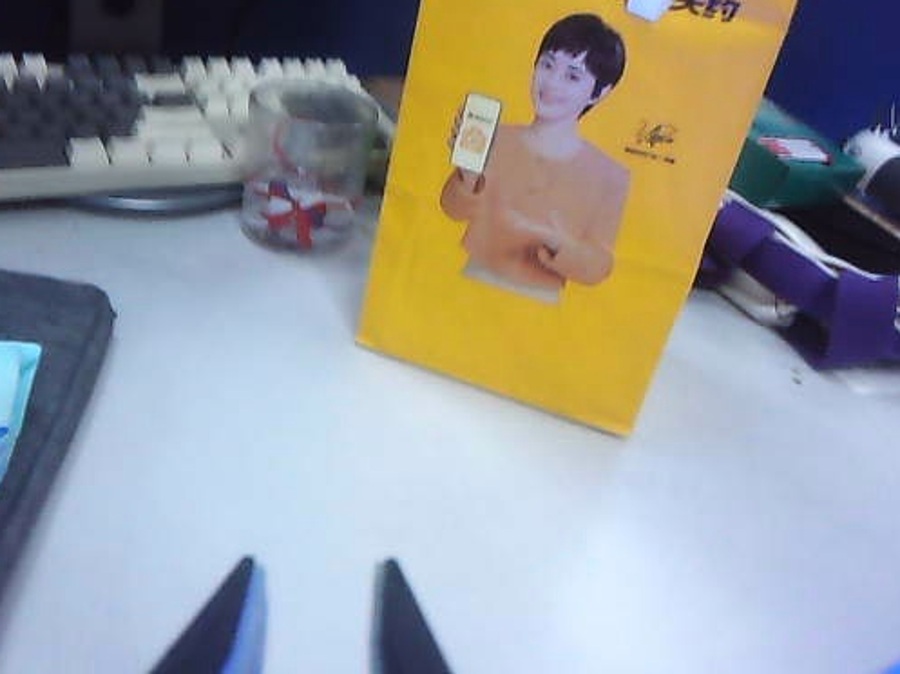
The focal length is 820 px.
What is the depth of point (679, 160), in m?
0.353
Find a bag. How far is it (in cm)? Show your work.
Pixel: (584, 131)
Endpoints: (420, 17), (747, 131)
Span in the image = √((747 − 420)² + (131 − 17)²) = 346 px
True span ≈ 14.8 cm
Distance = focal length × true span ÷ span in the image = 820 × 14.8 ÷ 346 = 35.1 cm
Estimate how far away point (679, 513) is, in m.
0.371
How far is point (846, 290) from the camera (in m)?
0.491
